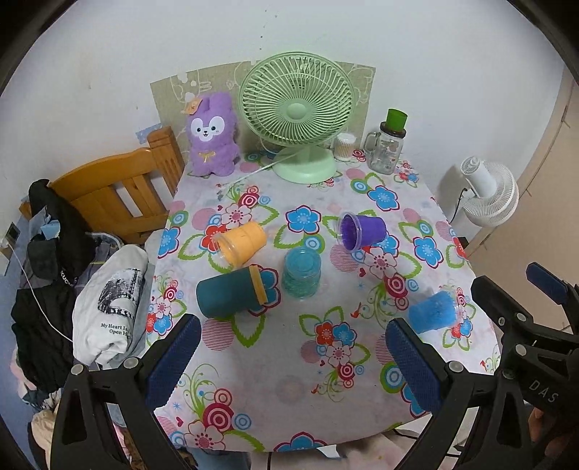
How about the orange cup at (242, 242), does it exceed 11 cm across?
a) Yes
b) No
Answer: b) No
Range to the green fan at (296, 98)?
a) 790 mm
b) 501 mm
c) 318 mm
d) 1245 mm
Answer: c) 318 mm
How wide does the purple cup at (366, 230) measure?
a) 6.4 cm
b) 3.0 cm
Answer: a) 6.4 cm
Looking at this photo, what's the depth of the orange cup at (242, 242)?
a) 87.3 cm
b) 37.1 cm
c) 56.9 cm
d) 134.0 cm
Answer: b) 37.1 cm
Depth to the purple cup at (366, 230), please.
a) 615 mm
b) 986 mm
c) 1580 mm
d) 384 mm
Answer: d) 384 mm
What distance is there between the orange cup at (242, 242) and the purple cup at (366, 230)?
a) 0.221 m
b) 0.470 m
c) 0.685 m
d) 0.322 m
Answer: a) 0.221 m
